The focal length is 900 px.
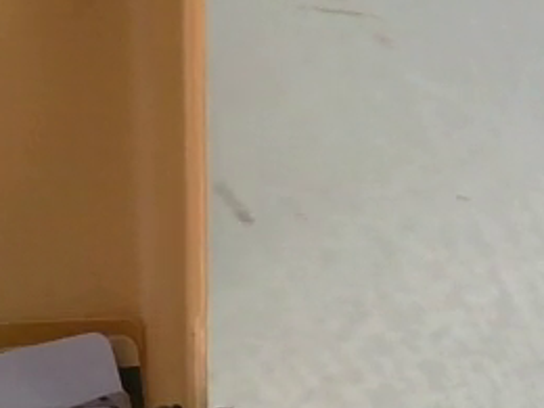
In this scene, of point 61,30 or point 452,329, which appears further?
point 452,329

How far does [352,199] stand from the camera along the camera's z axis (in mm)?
176

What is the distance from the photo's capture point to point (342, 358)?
181 mm

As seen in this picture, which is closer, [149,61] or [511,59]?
[149,61]

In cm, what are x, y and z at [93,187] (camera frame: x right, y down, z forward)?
(-3.2, -0.3, 16.0)

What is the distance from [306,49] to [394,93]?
0.02 meters

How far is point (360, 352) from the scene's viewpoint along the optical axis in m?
0.18

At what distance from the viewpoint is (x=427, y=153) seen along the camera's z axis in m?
0.18

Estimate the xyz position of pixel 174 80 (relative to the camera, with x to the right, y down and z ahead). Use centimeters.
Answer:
(-1.6, -2.0, 14.8)

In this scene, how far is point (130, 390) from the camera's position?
16.4 centimetres

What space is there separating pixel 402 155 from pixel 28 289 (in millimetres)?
75

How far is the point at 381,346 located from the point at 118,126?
69 millimetres

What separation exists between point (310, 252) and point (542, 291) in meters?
0.05

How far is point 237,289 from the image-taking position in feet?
0.57

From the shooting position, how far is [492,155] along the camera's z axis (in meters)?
0.18

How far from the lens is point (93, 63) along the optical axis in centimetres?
15.7

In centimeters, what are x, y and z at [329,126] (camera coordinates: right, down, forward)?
(1.0, -1.4, 17.2)

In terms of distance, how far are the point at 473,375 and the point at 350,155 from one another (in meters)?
0.06

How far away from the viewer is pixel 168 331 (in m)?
0.16

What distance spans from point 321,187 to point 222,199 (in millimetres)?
19
